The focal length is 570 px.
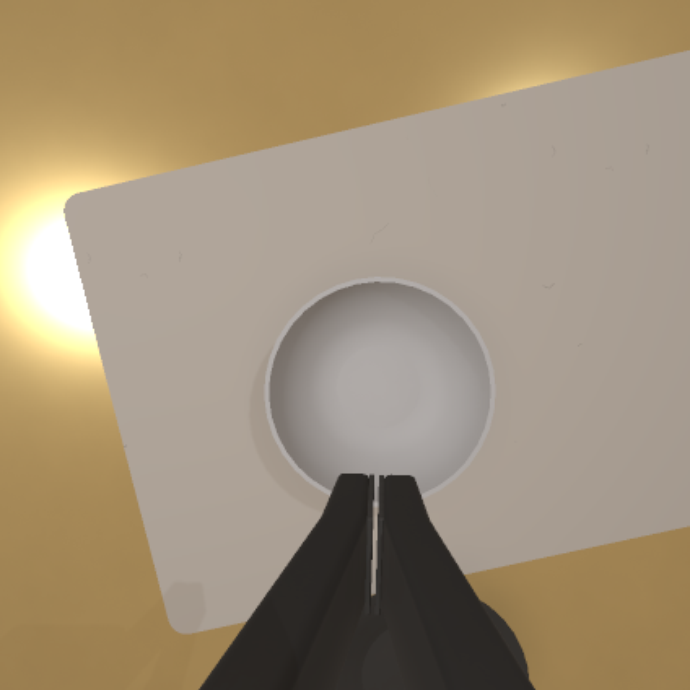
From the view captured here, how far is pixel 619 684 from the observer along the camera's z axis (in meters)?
0.395

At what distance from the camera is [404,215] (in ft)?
1.295

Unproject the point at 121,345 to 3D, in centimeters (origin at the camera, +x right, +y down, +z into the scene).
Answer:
(-15.6, 0.1, 40.5)

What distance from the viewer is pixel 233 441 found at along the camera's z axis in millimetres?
403

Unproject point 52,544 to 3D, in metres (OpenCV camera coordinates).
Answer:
(-0.209, 0.143, 0.411)

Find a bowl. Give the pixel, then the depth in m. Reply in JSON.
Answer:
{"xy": [379, 386], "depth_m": 0.394}

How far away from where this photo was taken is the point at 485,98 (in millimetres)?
391

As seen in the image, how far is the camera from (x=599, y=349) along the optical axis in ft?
1.282

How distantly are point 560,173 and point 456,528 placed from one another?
256 mm

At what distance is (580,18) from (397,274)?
0.208 m

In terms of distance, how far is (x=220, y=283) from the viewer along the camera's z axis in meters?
0.401

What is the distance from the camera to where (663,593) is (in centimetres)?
39.3

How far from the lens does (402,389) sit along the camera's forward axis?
0.393 metres
